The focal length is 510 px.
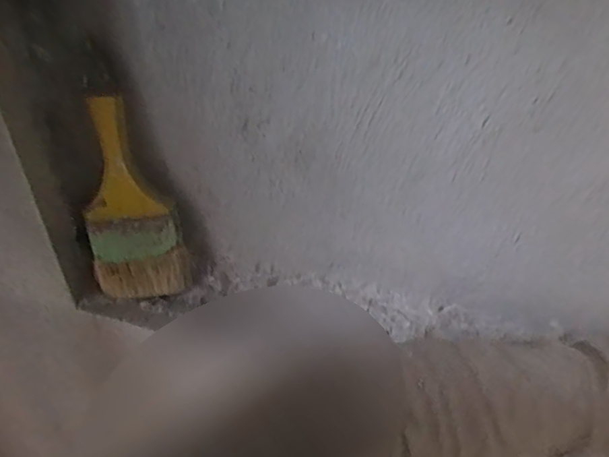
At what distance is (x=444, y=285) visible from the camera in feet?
1.341

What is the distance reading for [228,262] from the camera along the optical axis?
46.7 cm

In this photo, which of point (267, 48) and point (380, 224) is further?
point (380, 224)

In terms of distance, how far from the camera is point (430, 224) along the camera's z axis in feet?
1.252

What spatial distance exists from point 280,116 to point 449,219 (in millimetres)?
143

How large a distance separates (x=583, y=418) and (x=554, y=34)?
20.8 cm

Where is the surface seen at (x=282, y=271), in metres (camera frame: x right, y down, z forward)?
(-0.020, 0.039, 0.456)

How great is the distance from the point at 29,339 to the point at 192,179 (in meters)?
0.272

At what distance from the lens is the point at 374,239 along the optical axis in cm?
40.8

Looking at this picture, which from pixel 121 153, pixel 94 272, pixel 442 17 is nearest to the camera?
pixel 442 17

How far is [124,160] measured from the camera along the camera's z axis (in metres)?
0.417

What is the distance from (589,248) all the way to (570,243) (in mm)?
12

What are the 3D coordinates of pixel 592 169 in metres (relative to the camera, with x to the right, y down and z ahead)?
(0.177, -0.036, 0.313)

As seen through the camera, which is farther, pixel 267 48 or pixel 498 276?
pixel 498 276

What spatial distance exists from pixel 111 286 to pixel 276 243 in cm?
15.6

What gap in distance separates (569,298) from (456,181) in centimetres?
12.3

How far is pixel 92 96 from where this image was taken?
391mm

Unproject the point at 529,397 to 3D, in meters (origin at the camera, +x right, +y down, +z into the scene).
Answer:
(0.125, 0.093, 0.282)

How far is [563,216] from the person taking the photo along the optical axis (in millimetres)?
338

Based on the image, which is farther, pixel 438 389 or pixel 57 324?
pixel 57 324

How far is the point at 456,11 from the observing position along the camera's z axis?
0.288 m

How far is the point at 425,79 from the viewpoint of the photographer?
315 mm

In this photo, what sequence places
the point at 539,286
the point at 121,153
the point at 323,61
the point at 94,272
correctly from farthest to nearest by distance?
the point at 94,272 > the point at 121,153 > the point at 539,286 > the point at 323,61
